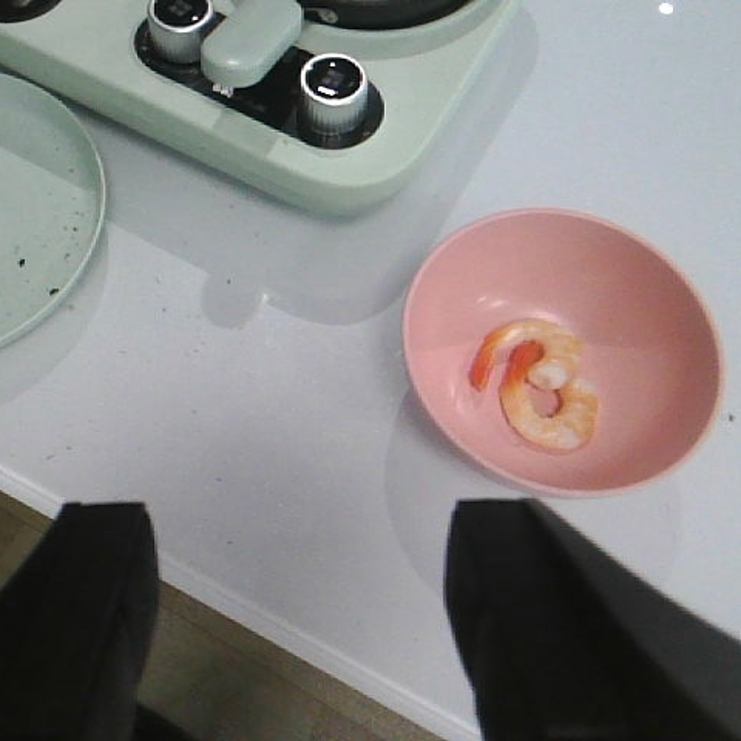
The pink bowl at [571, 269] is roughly 13.2 centimeters across.
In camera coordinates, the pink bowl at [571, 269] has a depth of 36.6 centimeters.
